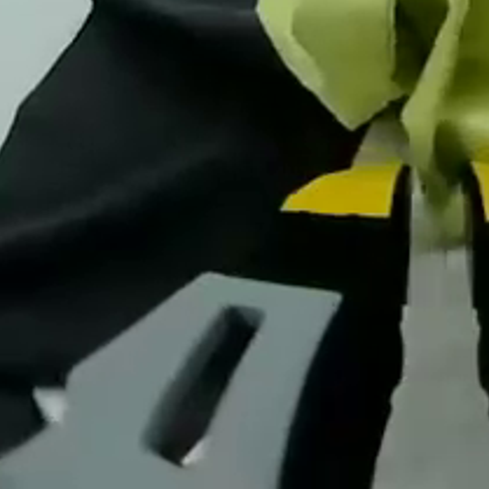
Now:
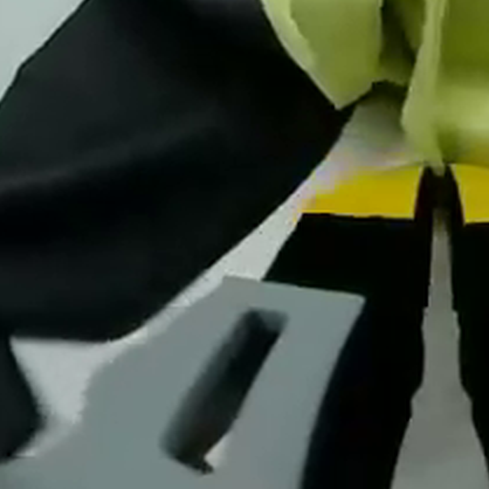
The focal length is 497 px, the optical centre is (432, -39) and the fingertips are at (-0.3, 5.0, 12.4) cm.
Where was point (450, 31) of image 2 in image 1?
[466, 35]
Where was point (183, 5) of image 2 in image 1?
[180, 30]
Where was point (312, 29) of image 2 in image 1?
[318, 46]
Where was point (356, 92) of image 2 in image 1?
[371, 110]
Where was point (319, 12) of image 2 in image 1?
[325, 28]
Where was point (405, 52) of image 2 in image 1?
[416, 64]
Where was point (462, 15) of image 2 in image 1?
[476, 17]
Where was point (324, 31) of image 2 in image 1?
[331, 47]
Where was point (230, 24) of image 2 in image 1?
[230, 46]
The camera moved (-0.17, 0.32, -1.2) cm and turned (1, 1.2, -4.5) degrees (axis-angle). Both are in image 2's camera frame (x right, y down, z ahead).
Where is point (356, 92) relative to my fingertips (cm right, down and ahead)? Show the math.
In image 1: (371, 110)
Lens distortion: small
Corrected for the turn = (371, 110) rotated by (-1, -1.2, 4.5) degrees = (348, 114)
Shift in y = 114 - 92 = 22 px
Pixels from centre = 114 - (-39) = 153 px
Depth = (focal length * move down - pixels from centre * move ahead) / shift = (497 * 0.32 - 153 * (-1.2)) / 22 = (159.04 - (-183.6)) / 22 = 342.64 / 22 = 15.6 cm
Right of the camera = (x - centre x) * depth / focal length = (356 - 432) * 15.6 / 497 = -2.4 cm
Down from the camera = (y - centre y) * depth / focal length = (92 - (-39)) * 15.6 / 497 = 4.1 cm
From the fingertips = (right, down, depth) - fingertips = (-2.4, 4.1, 15.6) - (-0.3, 5.0, 12.4) = (-2.1, -0.9, 3.2) cm
Between the fingers? no
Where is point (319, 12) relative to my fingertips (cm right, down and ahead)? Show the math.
In image 1: (325, 28)
Lens distortion: small
Corrected for the turn = (325, 28) rotated by (-1, -1.2, 4.5) degrees = (308, 28)
Shift in y = 28 - 12 = 16 px
Pixels from centre = 28 - (-39) = 67 px
Depth = (focal length * move down - pixels from centre * move ahead) / shift = (497 * 0.32 - 67 * (-1.2)) / 16 = (159.04 - (-80.4)) / 16 = 239.44 / 16 = 15.0 cm
Right of the camera = (x - centre x) * depth / focal length = (319 - 432) * 15.0 / 497 = -3.4 cm
Down from the camera = (y - centre y) * depth / focal length = (12 - (-39)) * 15.0 / 497 = 1.5 cm
From the fingertips = (right, down, depth) - fingertips = (-3.4, 1.5, 15.0) - (-0.3, 5.0, 12.4) = (-3.1, -3.5, 2.6) cm
Between the fingers? no
